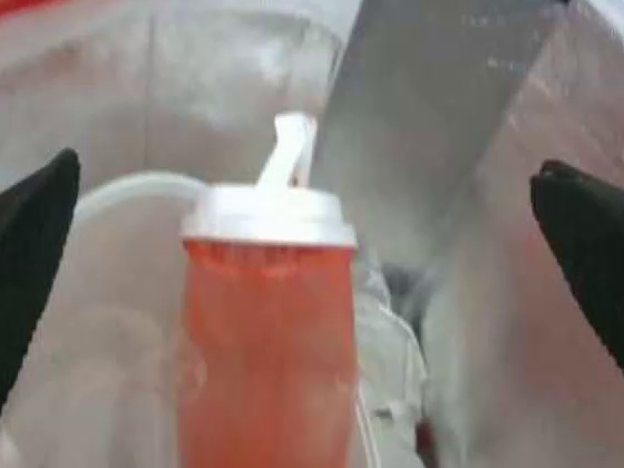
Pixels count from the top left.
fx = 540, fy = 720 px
Please tell me the depth of the spot at (x=48, y=217) as seen from the camera.
A. 2.6in
B. 3.9in
C. 1.7in
B.
What's the camera's distance to the spot at (x=610, y=213)?
A. 8.3in
B. 17.3in
C. 4.0in
D. 35.9in
C.
Distance of the spot at (x=33, y=271) from the lens?
A. 1.7in
B. 3.7in
B.
I'd like the distance from the camera to the spot at (x=10, y=259).
A. 1.9in
B. 3.3in
B.
